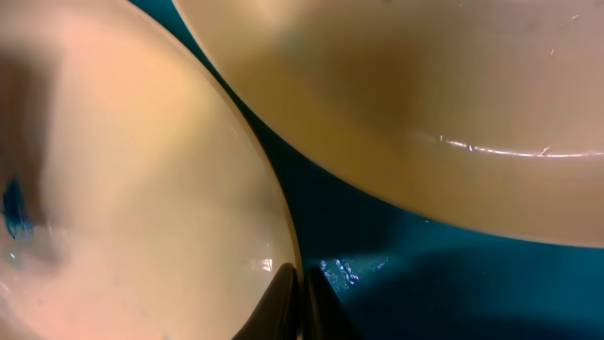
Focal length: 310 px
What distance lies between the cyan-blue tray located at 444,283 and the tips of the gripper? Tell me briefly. Distance is 4.8 cm.
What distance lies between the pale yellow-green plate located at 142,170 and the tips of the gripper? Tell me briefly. Distance is 6.7 cm.
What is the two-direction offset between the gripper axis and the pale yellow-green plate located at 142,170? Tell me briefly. Move 5.6 cm to the left and 2.5 cm up.
